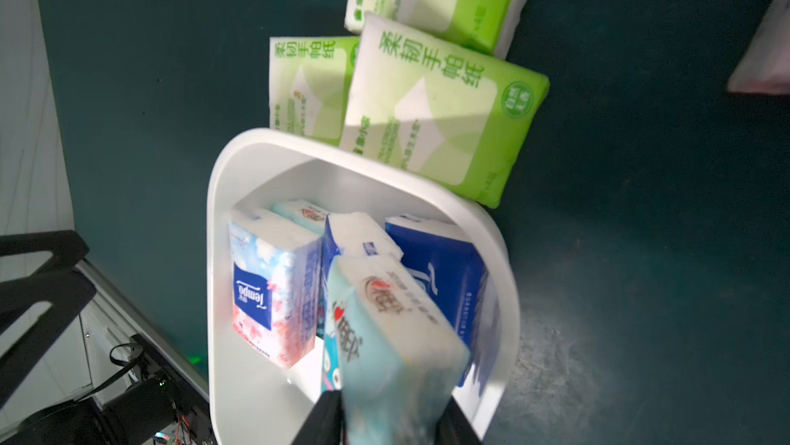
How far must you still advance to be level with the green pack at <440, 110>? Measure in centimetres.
6.3 cm
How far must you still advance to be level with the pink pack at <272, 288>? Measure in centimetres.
6.8 cm
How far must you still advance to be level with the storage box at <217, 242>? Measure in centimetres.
8.8 cm
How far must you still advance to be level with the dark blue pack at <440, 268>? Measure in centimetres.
5.6 cm
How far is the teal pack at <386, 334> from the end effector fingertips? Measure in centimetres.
3.6 cm
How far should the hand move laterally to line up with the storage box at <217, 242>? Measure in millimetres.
96 mm left
